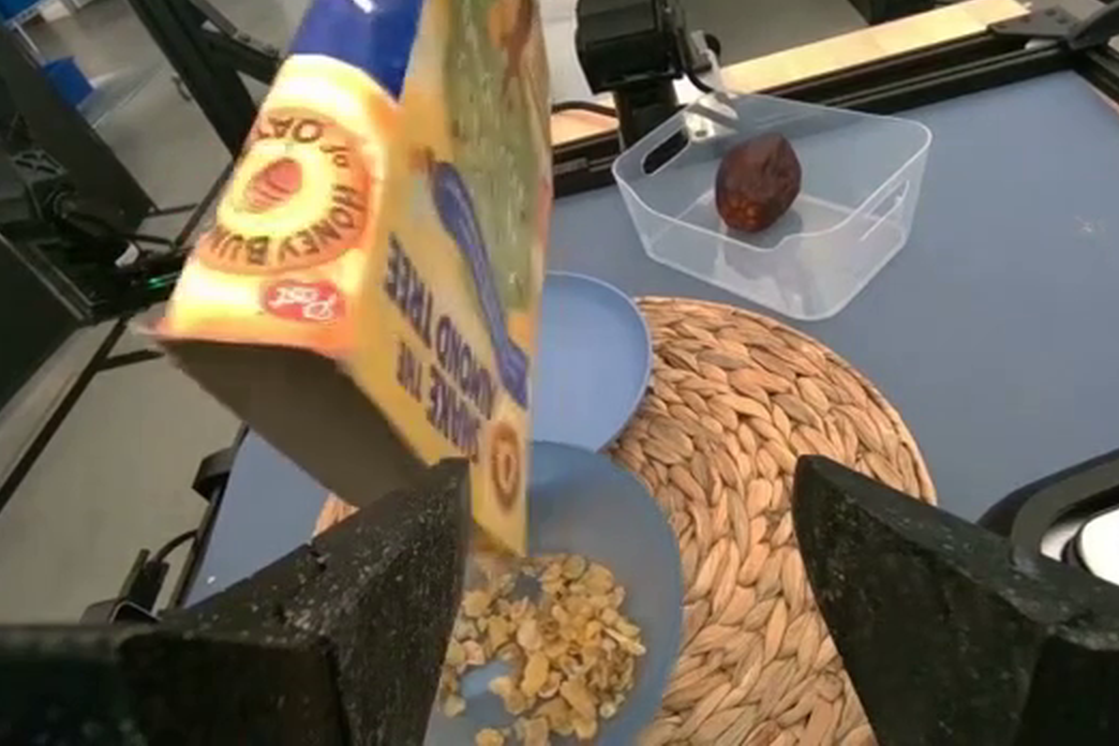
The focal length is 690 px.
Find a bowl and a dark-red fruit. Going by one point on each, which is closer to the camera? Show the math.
Bowl: pixel (582, 597), depth ≈ 34.7 cm
Dark-red fruit: pixel (757, 183), depth ≈ 51.0 cm
Compare the depths: 34.7 < 51.0
Answer: bowl
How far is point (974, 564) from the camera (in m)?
0.07
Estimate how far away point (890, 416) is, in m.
0.39
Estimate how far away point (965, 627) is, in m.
0.07
